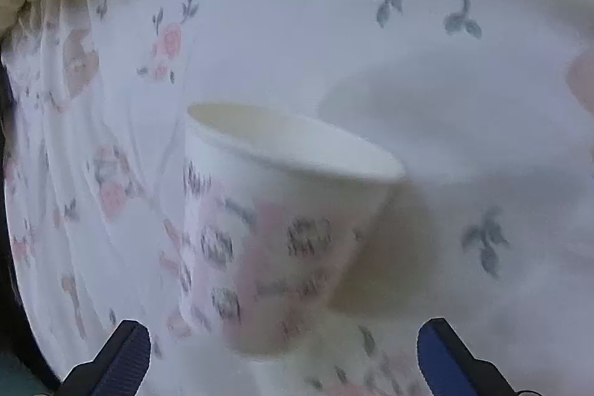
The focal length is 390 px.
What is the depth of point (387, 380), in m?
0.144
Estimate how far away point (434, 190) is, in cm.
12.1
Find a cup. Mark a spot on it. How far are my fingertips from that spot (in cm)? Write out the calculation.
Where the fingertips would meet: pixel (286, 327), depth ~ 12.9 cm
Cup: pixel (283, 196), depth ~ 9.3 cm
Forward = object depth - fingertip depth = 9.3 - 12.9 = -3.6 cm
Right of the fingertips ~ -0.1 cm
Down from the fingertips ~ -4.3 cm
Distance = sqrt(forward**2 + right**2 + down**2) = sqrt((-3.6)**2 + (-0.1)**2 + (-4.3)**2) = 5.6 cm
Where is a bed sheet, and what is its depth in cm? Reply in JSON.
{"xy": [556, 13], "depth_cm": 7.8}
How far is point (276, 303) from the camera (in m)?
0.111
